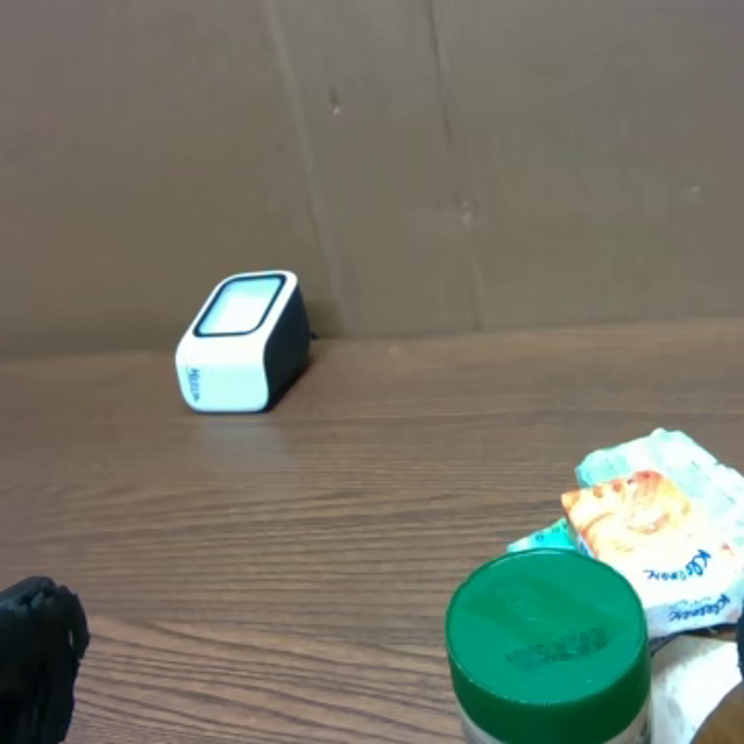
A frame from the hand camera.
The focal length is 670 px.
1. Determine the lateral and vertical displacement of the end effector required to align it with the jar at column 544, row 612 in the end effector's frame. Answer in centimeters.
Aligning the claw with the jar at column 544, row 612 in the gripper's frame takes 4.0 centimeters to the right and 9.3 centimeters down.
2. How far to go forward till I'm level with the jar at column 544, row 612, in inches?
3.7 inches in the pointing direction.
